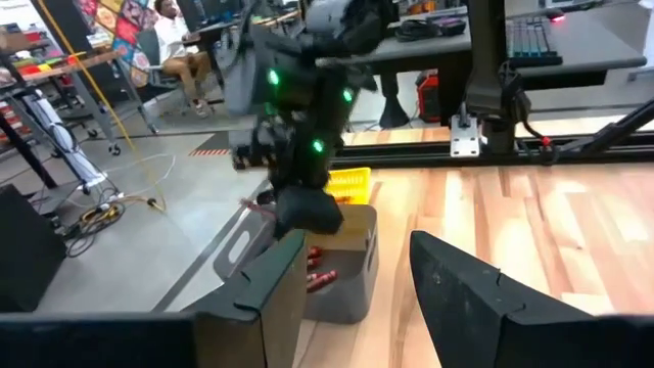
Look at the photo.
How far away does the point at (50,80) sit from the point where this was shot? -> I'd estimate 374.6 cm.
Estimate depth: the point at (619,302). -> It's about 34.9 cm away.
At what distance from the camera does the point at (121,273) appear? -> 197.1 cm or so.
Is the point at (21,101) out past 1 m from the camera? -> Yes
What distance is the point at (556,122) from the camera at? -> Looks like 66.7 cm.
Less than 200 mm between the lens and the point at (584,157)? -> No
